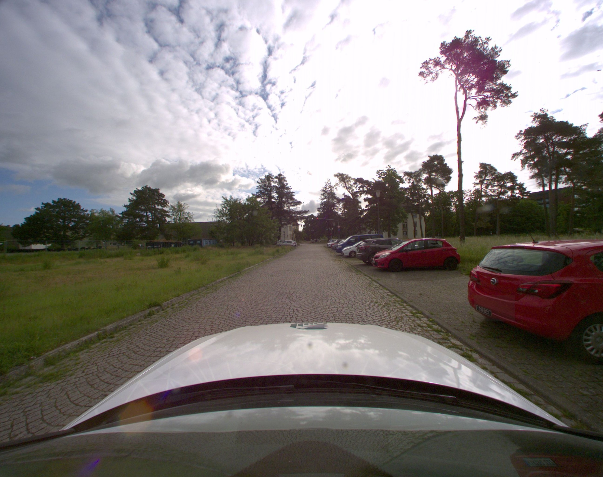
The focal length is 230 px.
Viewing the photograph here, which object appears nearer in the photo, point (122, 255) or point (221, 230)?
point (122, 255)

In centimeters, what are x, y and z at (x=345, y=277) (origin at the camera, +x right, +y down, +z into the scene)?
(162, 161, 922)

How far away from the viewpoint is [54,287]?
7754mm

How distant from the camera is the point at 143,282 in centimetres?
831

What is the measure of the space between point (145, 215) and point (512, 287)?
83568 millimetres

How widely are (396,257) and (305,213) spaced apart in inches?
2294

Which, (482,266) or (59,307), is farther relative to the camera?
(59,307)

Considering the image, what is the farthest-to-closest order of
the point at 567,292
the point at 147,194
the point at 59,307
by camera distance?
the point at 147,194 → the point at 59,307 → the point at 567,292

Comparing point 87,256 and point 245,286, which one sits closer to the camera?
point 245,286

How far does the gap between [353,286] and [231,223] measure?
3789 centimetres

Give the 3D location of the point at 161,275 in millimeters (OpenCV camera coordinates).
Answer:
(-6647, 1722, 10367)

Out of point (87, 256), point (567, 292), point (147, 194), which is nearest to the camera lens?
point (567, 292)

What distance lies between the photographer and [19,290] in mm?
7757

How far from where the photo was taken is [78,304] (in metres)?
5.51

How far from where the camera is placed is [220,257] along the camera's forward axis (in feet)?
63.0

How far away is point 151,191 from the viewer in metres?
70.0

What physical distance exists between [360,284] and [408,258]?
394 cm

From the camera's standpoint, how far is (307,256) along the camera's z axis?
2103 cm

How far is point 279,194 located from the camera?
202 ft

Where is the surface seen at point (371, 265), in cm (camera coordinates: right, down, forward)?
(384, 165, 1320)

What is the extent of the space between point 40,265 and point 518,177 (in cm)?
8569

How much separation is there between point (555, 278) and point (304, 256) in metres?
18.8

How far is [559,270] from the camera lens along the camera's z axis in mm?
2969
